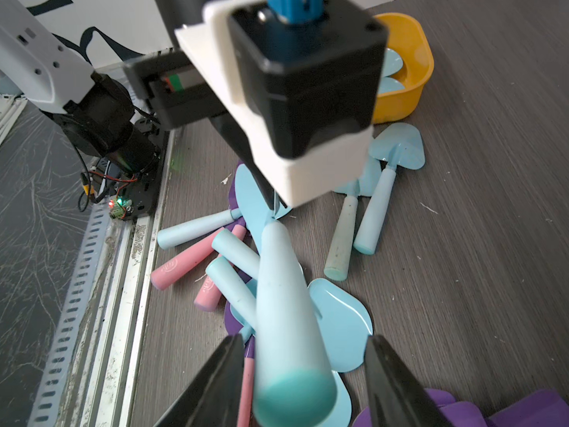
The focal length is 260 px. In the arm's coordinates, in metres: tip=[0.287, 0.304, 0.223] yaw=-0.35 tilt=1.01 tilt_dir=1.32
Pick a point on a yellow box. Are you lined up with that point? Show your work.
Yellow box: pixel (396, 104)
Where the gripper would land, going straight down: (310, 347)
Offset right in the image ≈ 0.092 m
Offset up in the image ≈ 0.278 m
Image right, in the arm's axes = (cos(yaw), sin(yaw)) = (cos(-0.35), sin(-0.35)) = (0.939, -0.343)
Image up, in the arm's axes = (-sin(yaw), cos(yaw)) = (0.343, 0.939)
Move = offset right × image right + offset up × image up = 0.092 × (0.939, -0.343) + 0.278 × (0.343, 0.939) = (0.182, 0.229) m
Target = tip + move = (0.287, 0.304) + (0.182, 0.229) = (0.469, 0.533) m
Distance to move = √(0.182² + 0.229²) = 0.293 m
Lined up (within 0.02 m)? 0.293 ≥ 0.02, so no
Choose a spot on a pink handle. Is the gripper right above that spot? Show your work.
Pink handle: pixel (209, 295)
Where the gripper would land, going straight down: (310, 347)
Offset right in the image ≈ -0.145 m
Offset up in the image ≈ 0.058 m
Image right, in the arm's axes = (cos(yaw), sin(yaw)) = (cos(-0.35), sin(-0.35)) = (0.939, -0.343)
Image up, in the arm's axes = (-sin(yaw), cos(yaw)) = (0.343, 0.939)
Move = offset right × image right + offset up × image up = -0.145 × (0.939, -0.343) + 0.058 × (0.343, 0.939) = (-0.116, 0.104) m
Target = tip + move = (0.287, 0.304) + (-0.116, 0.104) = (0.171, 0.408) m
Distance to move = √((-0.116)² + 0.104²) = 0.156 m
Lined up (within 0.02 m)? 0.156 ≥ 0.02, so no
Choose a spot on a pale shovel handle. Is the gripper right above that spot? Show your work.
Pale shovel handle: pixel (339, 255)
Where the gripper would land, going straight down: (310, 347)
Offset right in the image ≈ 0.004 m
Offset up in the image ≈ 0.091 m
Image right, in the arm's axes = (cos(yaw), sin(yaw)) = (cos(-0.35), sin(-0.35)) = (0.939, -0.343)
Image up, in the arm's axes = (-sin(yaw), cos(yaw)) = (0.343, 0.939)
Move = offset right × image right + offset up × image up = 0.004 × (0.939, -0.343) + 0.091 × (0.343, 0.939) = (0.035, 0.084) m
Target = tip + move = (0.287, 0.304) + (0.035, 0.084) = (0.322, 0.388) m
Distance to move = √(0.035² + 0.084²) = 0.091 m
Lined up (within 0.02 m)? 0.091 ≥ 0.02, so no
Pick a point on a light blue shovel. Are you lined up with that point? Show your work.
Light blue shovel: pixel (396, 146)
Where the gripper would land, going straight down: (310, 347)
Offset right in the image ≈ 0.085 m
Offset up in the image ≈ 0.223 m
Image right, in the arm's axes = (cos(yaw), sin(yaw)) = (cos(-0.35), sin(-0.35)) = (0.939, -0.343)
Image up, in the arm's axes = (-sin(yaw), cos(yaw)) = (0.343, 0.939)
Move = offset right × image right + offset up × image up = 0.085 × (0.939, -0.343) + 0.223 × (0.343, 0.939) = (0.156, 0.180) m
Target = tip + move = (0.287, 0.304) + (0.156, 0.180) = (0.443, 0.484) m
Distance to move = √(0.156² + 0.180²) = 0.238 m
Lined up (within 0.02 m)? 0.238 ≥ 0.02, so no
